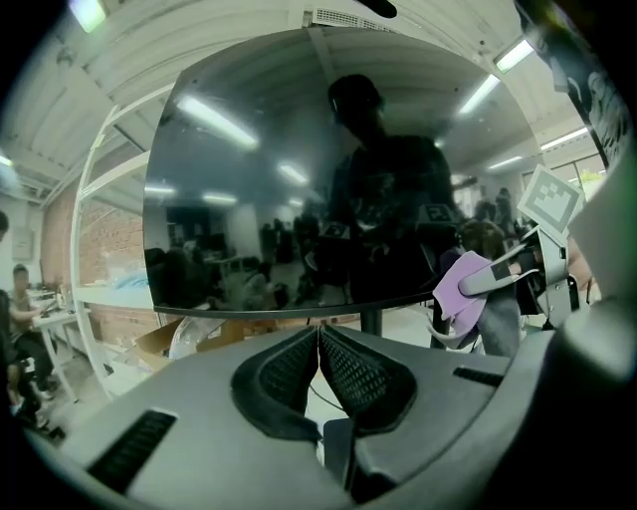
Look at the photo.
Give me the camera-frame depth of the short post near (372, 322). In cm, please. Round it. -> The short post near (372, 322) sits about 32cm away.
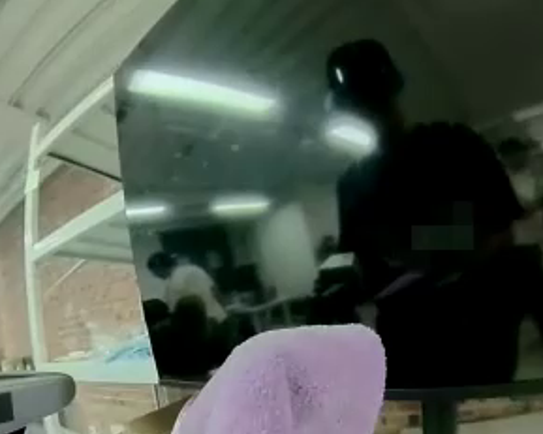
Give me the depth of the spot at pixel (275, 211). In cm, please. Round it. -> The spot at pixel (275, 211) sits about 37cm away.
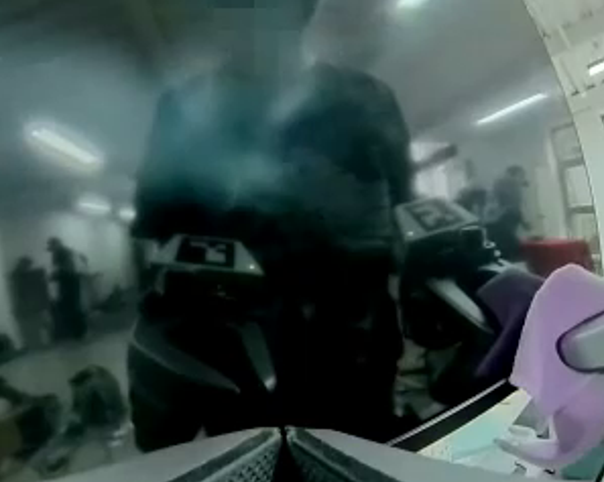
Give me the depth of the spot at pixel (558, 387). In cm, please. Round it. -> The spot at pixel (558, 387) sits about 14cm away.
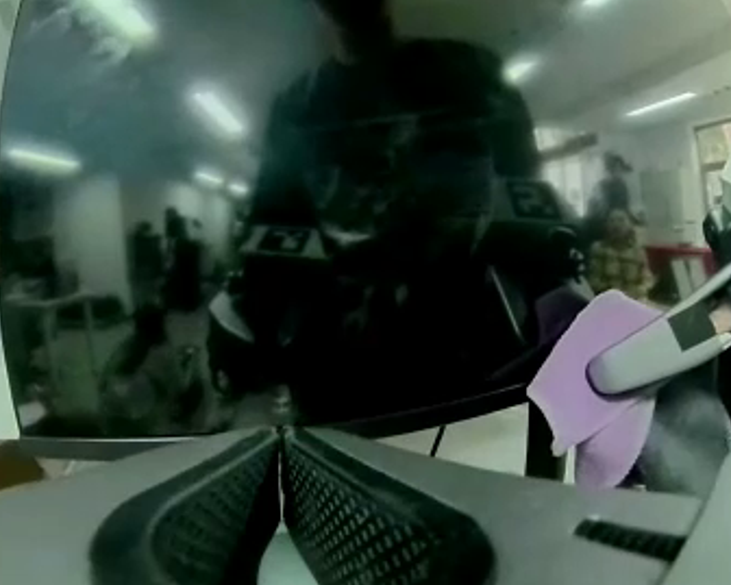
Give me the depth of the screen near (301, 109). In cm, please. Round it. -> The screen near (301, 109) sits about 15cm away.
